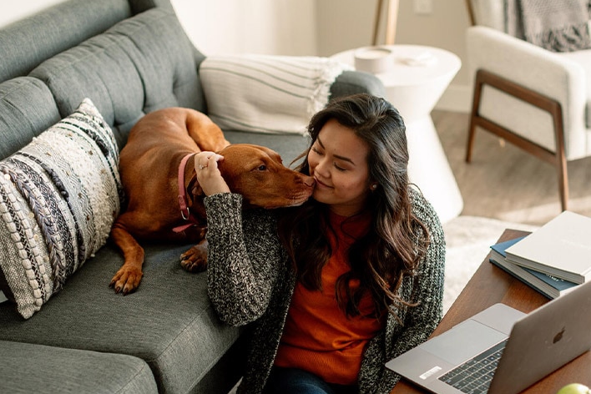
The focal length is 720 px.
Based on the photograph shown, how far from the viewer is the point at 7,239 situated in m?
1.59

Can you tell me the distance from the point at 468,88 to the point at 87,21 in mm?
2399

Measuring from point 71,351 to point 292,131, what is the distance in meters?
1.29

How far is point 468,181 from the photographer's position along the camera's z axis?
328cm

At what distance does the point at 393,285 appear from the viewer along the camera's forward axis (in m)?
1.57

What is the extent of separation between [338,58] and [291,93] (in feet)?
2.25

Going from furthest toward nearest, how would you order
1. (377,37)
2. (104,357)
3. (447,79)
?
(377,37), (447,79), (104,357)

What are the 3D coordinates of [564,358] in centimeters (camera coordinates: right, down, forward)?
(47, 28, 127)

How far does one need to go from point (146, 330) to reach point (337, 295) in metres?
0.42

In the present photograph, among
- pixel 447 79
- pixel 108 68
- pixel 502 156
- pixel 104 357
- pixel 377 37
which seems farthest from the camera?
pixel 377 37

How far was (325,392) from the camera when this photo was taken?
1521 millimetres

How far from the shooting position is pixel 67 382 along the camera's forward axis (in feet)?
4.45

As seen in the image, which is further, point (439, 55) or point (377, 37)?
point (377, 37)

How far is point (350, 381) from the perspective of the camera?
5.18 ft

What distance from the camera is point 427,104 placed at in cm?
285

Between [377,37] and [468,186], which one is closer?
[468,186]

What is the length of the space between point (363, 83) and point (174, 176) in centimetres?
87

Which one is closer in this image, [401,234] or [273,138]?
[401,234]

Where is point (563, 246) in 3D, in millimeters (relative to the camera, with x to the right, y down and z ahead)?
(567, 105, 1527)

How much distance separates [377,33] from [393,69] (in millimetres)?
992

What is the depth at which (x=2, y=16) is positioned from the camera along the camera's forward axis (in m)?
2.29

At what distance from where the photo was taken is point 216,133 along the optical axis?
236 cm

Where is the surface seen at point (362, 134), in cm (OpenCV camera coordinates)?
(14, -13, 147)
